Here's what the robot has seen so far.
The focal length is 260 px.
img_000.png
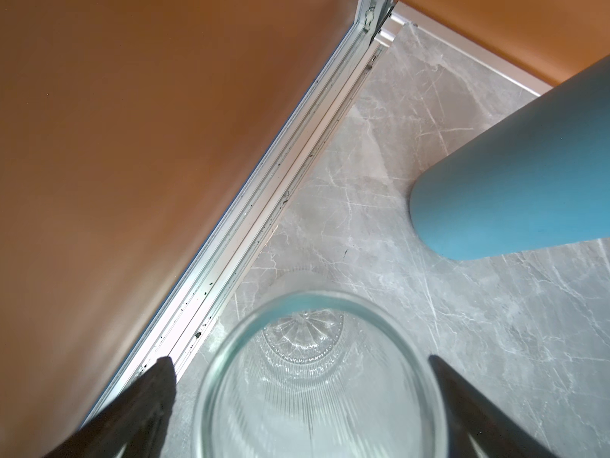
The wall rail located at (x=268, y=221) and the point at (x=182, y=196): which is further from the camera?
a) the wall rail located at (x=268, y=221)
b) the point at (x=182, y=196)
a
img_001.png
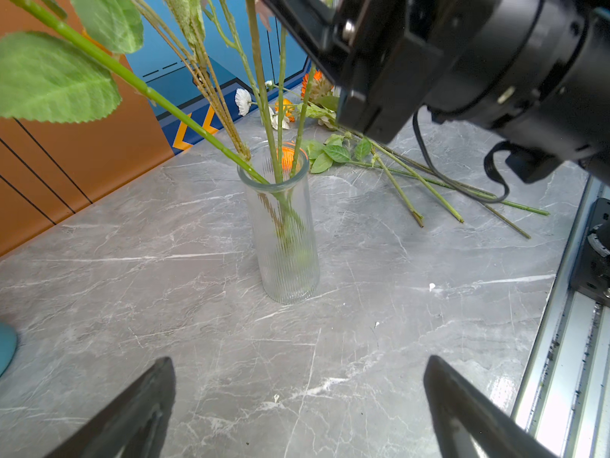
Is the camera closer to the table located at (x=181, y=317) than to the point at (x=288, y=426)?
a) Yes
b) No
b
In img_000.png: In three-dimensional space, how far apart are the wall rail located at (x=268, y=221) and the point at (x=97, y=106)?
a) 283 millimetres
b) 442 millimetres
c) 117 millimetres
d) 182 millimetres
d
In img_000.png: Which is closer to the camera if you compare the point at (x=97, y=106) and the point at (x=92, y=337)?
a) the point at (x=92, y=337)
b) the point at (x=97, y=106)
b
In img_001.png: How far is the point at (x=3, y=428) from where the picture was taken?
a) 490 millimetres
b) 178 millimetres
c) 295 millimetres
c
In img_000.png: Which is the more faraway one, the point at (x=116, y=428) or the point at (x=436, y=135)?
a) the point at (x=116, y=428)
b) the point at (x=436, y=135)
b
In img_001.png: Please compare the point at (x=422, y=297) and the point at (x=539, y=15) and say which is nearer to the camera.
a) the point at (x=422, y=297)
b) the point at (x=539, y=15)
b
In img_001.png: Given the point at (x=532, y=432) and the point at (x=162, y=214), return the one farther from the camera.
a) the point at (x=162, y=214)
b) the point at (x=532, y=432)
a
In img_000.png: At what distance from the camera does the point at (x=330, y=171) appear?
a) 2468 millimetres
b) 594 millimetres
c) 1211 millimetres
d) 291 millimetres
d
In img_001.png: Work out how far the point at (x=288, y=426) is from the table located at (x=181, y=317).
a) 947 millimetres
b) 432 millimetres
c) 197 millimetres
c
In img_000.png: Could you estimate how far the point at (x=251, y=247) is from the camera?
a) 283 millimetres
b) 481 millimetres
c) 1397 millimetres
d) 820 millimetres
a
